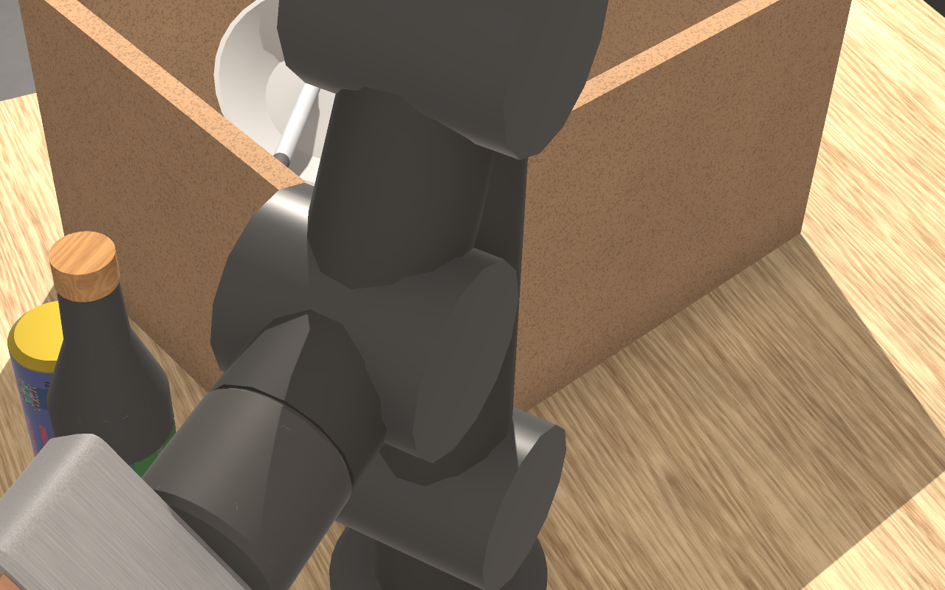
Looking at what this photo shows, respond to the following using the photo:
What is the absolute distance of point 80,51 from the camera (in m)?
0.898

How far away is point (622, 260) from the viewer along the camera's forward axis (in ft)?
3.156

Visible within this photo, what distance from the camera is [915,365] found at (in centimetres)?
102.0

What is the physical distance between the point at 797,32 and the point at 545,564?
1.163 feet

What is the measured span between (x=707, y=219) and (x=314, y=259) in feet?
1.412

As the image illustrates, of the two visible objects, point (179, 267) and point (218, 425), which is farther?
point (179, 267)

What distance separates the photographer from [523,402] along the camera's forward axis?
3.190 feet

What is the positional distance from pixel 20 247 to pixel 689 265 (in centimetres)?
44.7

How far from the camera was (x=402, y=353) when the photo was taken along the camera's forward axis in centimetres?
61.5

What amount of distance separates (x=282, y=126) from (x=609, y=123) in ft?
0.703

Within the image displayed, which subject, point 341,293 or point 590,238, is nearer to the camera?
point 341,293

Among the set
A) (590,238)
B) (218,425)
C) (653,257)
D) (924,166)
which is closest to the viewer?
(218,425)

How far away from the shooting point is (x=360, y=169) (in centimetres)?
61.0

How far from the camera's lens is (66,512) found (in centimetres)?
54.4

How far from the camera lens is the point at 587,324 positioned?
975mm

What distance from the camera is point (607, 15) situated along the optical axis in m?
1.143

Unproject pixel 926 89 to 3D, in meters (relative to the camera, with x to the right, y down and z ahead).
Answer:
(0.352, -0.159, 1.241)

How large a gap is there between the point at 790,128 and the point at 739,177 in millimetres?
48

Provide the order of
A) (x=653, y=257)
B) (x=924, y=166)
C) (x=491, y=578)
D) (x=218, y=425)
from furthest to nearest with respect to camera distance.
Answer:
(x=924, y=166)
(x=653, y=257)
(x=491, y=578)
(x=218, y=425)

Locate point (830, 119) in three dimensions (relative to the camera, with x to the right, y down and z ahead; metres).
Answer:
(0.271, -0.133, 1.210)

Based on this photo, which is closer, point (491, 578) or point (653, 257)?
point (491, 578)

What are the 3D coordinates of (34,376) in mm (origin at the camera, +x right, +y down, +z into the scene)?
(-225, 42, 821)

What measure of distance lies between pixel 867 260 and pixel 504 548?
433mm
